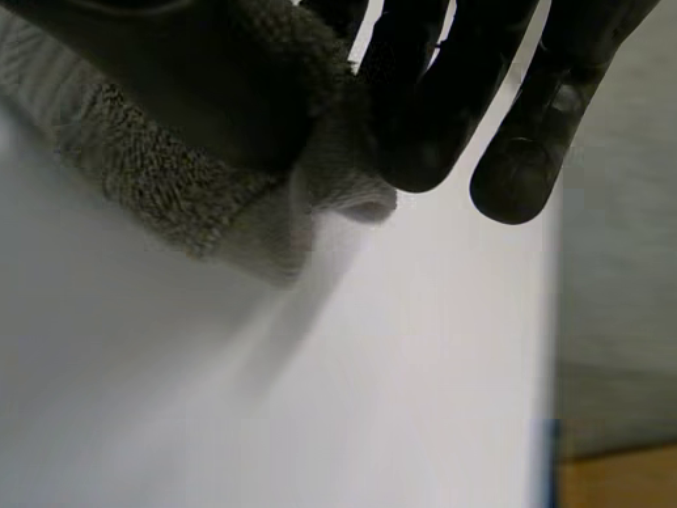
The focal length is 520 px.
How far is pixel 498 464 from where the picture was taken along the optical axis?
486mm

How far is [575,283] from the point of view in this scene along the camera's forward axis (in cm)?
77.3

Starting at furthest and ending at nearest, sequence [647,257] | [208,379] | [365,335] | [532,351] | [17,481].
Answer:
[647,257] → [532,351] → [365,335] → [208,379] → [17,481]

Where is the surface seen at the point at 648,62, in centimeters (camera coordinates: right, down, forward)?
(35.9, -22.1, 57.3)

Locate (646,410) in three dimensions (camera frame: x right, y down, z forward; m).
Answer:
(0.520, 0.264, 0.870)

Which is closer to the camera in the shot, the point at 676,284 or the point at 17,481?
the point at 17,481

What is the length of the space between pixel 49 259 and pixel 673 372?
2.904 feet

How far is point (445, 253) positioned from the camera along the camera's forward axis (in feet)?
1.603

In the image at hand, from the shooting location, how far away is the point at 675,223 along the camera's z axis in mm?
667

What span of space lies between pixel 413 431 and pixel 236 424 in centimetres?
16.4

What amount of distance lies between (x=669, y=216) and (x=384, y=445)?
0.525m

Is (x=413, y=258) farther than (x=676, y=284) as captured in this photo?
No

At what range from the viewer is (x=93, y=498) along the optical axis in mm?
242

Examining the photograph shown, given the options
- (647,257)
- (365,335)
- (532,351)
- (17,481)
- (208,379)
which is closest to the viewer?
(17,481)

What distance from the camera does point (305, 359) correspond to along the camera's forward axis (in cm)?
34.7

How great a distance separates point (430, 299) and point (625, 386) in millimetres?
593

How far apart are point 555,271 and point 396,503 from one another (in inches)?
20.18

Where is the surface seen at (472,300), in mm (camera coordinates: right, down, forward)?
(130, 45, 504)

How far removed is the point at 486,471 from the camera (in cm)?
46.9

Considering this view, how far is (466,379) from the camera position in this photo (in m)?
0.474

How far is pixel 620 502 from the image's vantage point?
919 millimetres

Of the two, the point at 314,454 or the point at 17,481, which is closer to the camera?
the point at 17,481

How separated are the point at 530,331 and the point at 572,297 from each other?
0.260 metres
